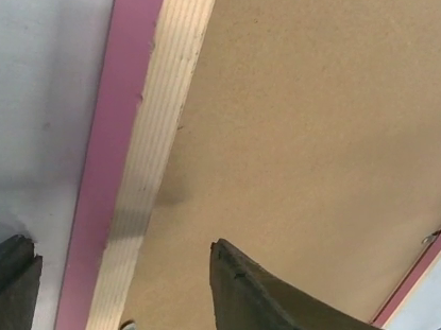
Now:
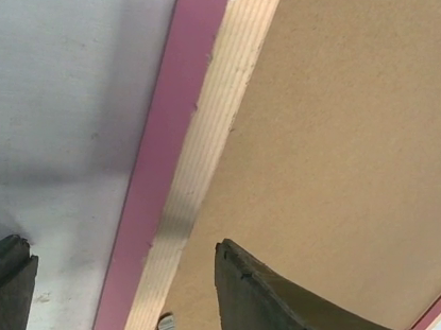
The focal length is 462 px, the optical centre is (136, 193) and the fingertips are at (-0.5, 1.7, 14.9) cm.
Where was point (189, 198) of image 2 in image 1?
[141, 196]
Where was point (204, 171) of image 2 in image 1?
[155, 166]
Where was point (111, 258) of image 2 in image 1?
[66, 264]
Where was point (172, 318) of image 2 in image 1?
[134, 326]
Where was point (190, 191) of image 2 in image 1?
[142, 188]
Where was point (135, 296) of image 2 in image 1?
[91, 304]
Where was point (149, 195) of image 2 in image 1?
[100, 196]
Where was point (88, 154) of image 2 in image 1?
[34, 153]
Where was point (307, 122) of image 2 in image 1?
[256, 118]
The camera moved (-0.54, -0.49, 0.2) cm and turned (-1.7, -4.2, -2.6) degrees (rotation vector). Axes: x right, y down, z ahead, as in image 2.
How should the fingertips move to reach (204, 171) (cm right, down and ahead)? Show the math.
In image 1: (155, 166)
Lens distortion: small
Corrected for the turn = (155, 166) rotated by (1.7, 4.2, 2.6) degrees = (191, 154)
Shift in y = 154 - 171 = -17 px
Pixels from centre = 154 - 193 = -39 px
Depth = (focal length * move down - pixels from centre * move ahead) / shift = (462 * (-0.49) - (-39) * 0.2) / (-17) = (-226.38 - (-7.8)) / (-17) = -218.58 / (-17) = 12.9 cm
Right of the camera = (x - centre x) * depth / focal length = (204 - 136) * 12.9 / 462 = 1.9 cm
Down from the camera = (y - centre y) * depth / focal length = (171 - 193) * 12.9 / 462 = -0.6 cm
From the fingertips = (right, down, depth) - fingertips = (1.9, -0.6, 12.9) - (-0.5, 1.7, 14.9) = (2.4, -2.3, -2.0) cm
Would closing now pinch that exact spot? no
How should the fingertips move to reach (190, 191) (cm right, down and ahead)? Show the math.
In image 1: (142, 188)
Lens distortion: small
Corrected for the turn = (142, 188) rotated by (1.7, 4.2, 2.6) degrees = (177, 175)
Shift in y = 175 - 191 = -16 px
Pixels from centre = 175 - 193 = -18 px
Depth = (focal length * move down - pixels from centre * move ahead) / shift = (462 * (-0.49) - (-18) * 0.2) / (-16) = (-226.38 - (-3.6)) / (-16) = -222.78 / (-16) = 13.9 cm
Right of the camera = (x - centre x) * depth / focal length = (190 - 136) * 13.9 / 462 = 1.6 cm
Down from the camera = (y - centre y) * depth / focal length = (191 - 193) * 13.9 / 462 = -0.1 cm
From the fingertips = (right, down, depth) - fingertips = (1.6, -0.1, 13.9) - (-0.5, 1.7, 14.9) = (2.1, -1.8, -1.0) cm
Would closing now pinch that exact spot? no
